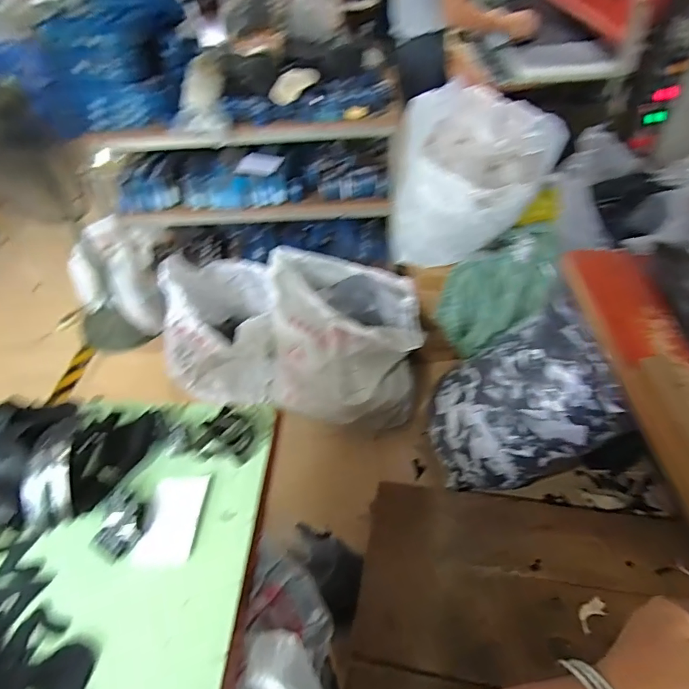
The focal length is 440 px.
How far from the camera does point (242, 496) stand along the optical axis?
0.835 meters

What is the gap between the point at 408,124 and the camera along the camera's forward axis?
1343 mm

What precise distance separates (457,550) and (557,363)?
0.640m

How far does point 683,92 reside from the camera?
1.087 m

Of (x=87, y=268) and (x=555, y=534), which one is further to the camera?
(x=87, y=268)

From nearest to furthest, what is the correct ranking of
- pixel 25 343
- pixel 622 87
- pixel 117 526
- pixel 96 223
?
1. pixel 117 526
2. pixel 622 87
3. pixel 96 223
4. pixel 25 343

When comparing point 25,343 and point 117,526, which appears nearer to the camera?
point 117,526

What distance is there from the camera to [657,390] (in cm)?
58.3

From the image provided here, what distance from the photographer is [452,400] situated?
5.083 ft

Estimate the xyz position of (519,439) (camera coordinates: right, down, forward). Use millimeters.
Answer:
(552, 299, 1377)

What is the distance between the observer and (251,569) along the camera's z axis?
0.751 metres

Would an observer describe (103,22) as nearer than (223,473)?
No

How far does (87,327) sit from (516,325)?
201.8 centimetres

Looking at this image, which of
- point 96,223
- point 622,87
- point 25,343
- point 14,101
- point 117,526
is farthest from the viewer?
point 25,343

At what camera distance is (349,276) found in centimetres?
175.0

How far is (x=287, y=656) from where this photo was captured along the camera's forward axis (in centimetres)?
69.3

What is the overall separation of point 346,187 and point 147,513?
121.6 cm

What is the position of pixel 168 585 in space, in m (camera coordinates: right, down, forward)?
(-0.297, 0.407, 0.737)

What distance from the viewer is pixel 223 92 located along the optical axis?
55.84 inches

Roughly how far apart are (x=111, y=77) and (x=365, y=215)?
3.044ft

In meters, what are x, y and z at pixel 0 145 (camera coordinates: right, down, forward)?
(-1.205, -0.696, 1.529)

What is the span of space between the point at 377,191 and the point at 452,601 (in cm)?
135.4

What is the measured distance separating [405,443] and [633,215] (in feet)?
3.502
